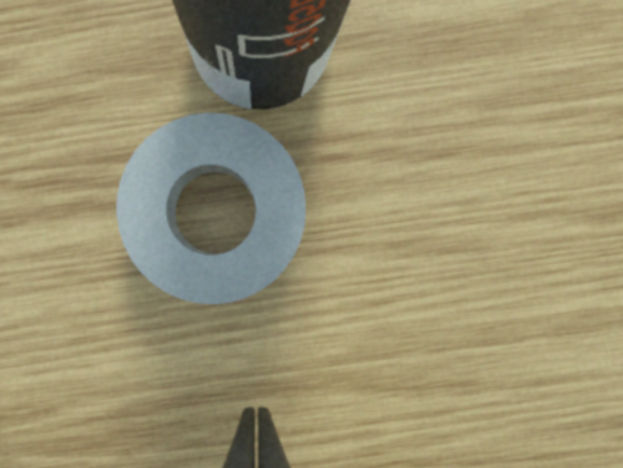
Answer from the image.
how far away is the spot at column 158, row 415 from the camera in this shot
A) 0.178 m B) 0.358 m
A
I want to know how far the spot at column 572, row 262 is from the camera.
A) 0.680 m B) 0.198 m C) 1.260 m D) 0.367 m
B
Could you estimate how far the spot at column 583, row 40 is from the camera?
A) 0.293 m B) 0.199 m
B
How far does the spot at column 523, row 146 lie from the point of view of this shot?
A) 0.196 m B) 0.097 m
A
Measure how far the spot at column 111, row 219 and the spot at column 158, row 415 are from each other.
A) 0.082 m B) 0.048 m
A
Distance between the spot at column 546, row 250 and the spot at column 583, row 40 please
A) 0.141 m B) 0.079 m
B
